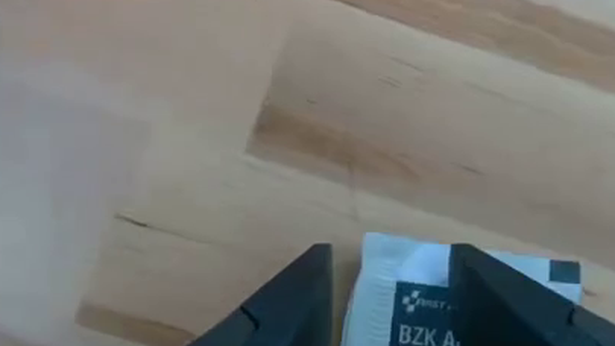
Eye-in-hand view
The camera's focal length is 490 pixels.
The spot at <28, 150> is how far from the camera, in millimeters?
125mm
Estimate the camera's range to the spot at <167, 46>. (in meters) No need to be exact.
0.13m
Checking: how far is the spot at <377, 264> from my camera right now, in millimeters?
116mm
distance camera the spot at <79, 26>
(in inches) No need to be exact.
5in
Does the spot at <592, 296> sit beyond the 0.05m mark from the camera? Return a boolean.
true
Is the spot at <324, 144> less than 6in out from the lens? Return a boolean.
true
